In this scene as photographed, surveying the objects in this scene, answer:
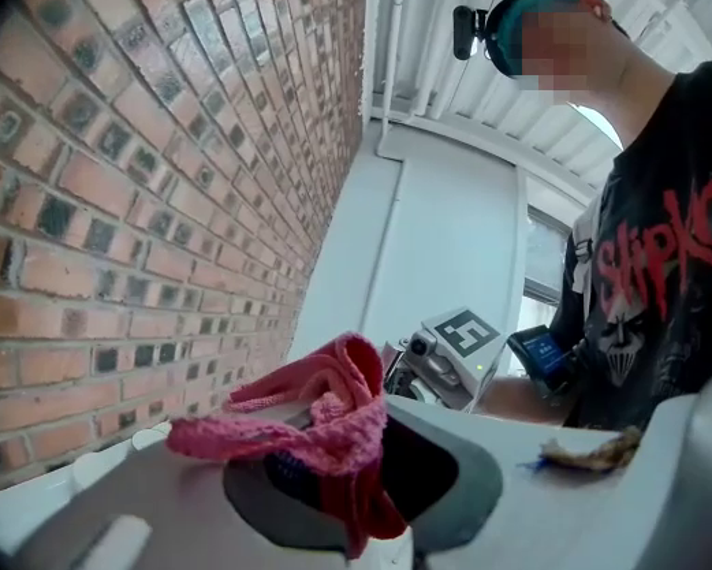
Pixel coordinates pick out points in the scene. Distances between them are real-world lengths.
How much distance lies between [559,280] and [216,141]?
95.85 inches

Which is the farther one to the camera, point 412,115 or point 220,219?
point 412,115

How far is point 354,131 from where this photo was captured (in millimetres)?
1213

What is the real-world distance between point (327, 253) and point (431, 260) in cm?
66.5

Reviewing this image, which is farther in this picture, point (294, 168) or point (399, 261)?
point (399, 261)

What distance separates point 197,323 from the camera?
1.433ft

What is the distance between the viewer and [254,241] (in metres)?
0.603

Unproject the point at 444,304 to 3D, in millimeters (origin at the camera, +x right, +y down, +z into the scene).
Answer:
(553, 119, 1208)

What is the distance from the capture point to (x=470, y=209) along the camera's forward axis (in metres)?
1.322

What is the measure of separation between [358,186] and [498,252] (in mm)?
1099

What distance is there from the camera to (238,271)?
1.845ft

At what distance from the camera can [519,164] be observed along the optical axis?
131.4 centimetres

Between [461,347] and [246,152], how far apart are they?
59.9cm

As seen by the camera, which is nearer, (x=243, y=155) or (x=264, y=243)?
(x=243, y=155)

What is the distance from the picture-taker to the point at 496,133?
1.315 meters

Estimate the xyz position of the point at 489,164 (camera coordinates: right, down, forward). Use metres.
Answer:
(1.116, -1.042, 1.403)

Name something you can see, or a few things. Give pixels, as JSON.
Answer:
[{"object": "pink knitted cloth", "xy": [323, 414]}]

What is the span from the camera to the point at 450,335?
19.7 cm
